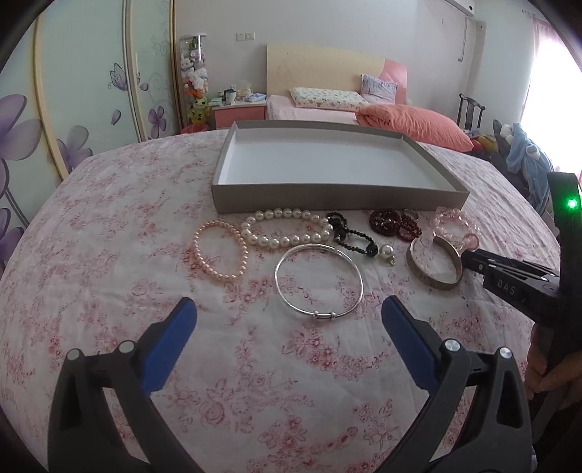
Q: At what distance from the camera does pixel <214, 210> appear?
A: 22.8 centimetres.
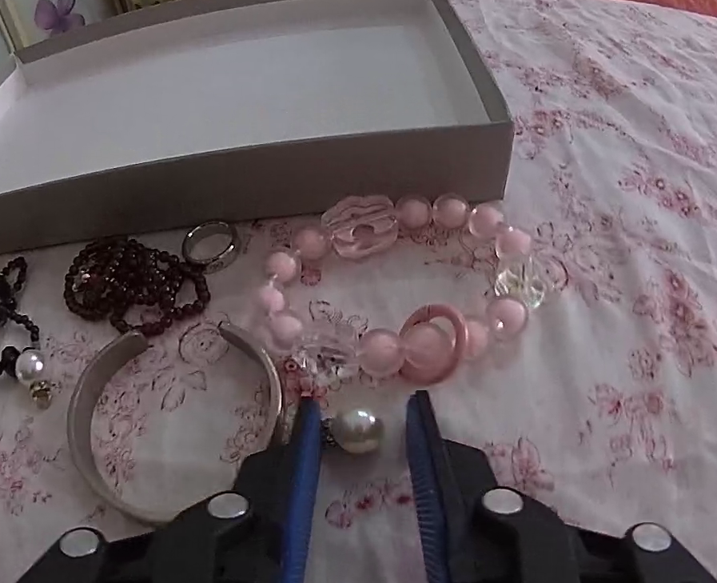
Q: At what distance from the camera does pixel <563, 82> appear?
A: 23.5 centimetres.
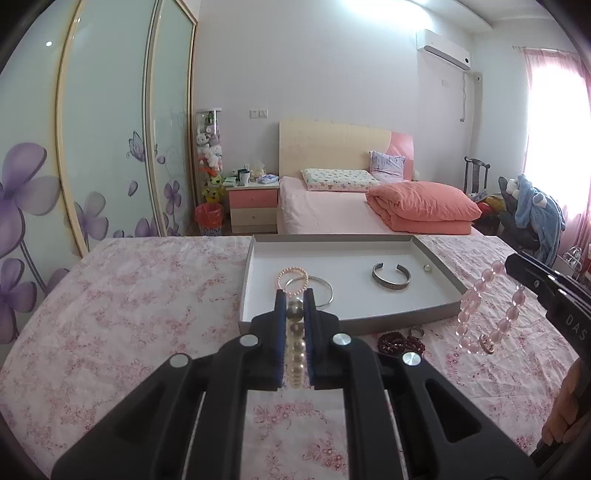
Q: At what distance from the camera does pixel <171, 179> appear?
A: 161.5 centimetres.
